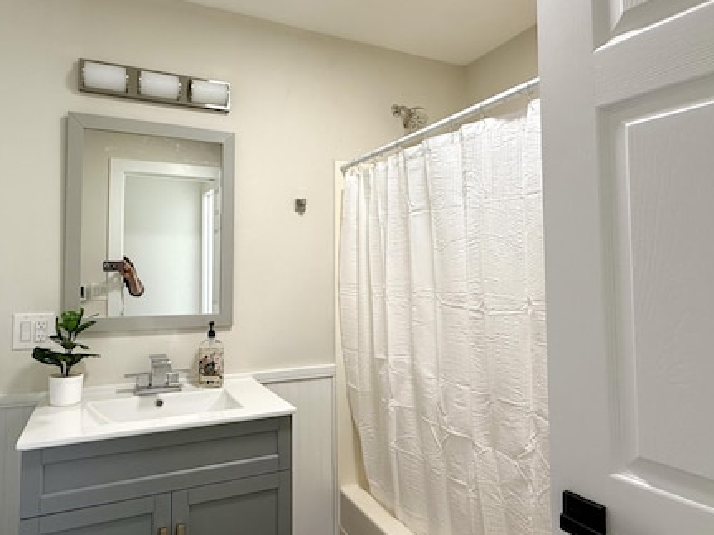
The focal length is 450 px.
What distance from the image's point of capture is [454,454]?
1603mm

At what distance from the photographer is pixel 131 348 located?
1676mm

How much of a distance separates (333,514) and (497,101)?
186 cm

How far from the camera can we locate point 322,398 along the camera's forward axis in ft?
6.95

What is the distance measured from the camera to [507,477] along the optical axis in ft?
4.65

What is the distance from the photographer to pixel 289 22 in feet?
6.57

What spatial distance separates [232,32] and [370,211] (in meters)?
0.98

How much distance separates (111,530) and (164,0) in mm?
1926

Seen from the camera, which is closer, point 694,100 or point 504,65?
point 694,100

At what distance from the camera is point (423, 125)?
7.78 feet

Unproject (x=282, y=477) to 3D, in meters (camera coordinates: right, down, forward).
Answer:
(-0.26, 0.71, 1.53)

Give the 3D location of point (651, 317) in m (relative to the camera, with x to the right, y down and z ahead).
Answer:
(0.46, 0.08, 0.79)

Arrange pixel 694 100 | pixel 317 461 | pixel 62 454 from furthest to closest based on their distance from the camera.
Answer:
pixel 317 461, pixel 62 454, pixel 694 100

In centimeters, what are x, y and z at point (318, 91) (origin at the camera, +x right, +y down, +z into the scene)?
(-19, -83, 211)

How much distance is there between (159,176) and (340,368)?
1.18 meters

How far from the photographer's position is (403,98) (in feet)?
7.78

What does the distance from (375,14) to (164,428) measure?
1.84 m

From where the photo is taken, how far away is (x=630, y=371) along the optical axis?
0.82 meters

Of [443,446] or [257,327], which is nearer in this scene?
[443,446]

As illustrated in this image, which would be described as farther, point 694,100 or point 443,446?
point 443,446

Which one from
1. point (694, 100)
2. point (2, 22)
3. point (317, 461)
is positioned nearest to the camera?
point (694, 100)

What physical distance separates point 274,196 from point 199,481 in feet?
3.82

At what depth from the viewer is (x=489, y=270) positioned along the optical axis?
4.71ft
